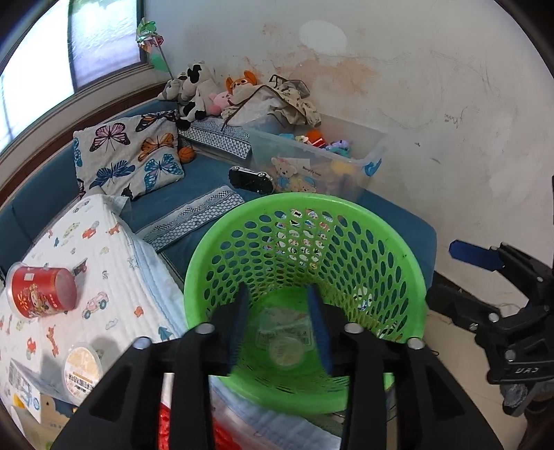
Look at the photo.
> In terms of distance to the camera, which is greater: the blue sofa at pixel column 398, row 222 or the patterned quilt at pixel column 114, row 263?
The blue sofa.
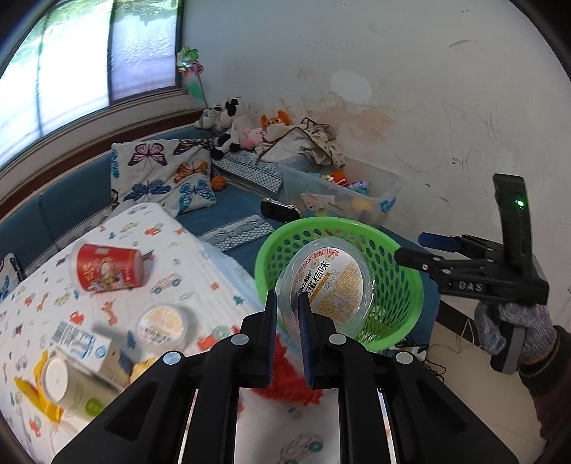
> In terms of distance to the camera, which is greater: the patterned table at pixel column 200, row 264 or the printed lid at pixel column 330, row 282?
The patterned table.
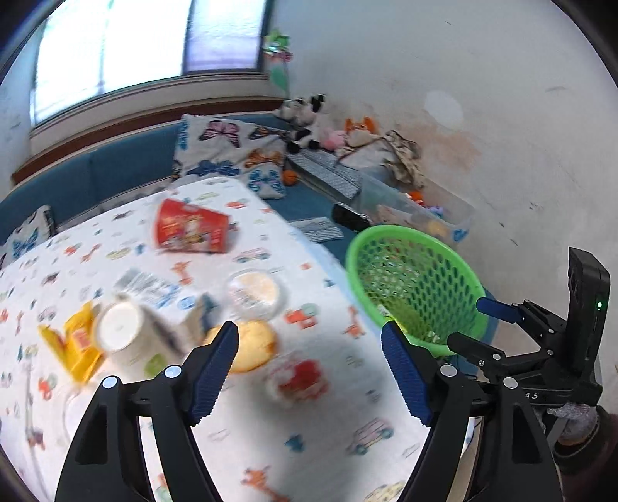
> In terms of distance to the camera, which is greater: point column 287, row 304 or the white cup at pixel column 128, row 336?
Point column 287, row 304.
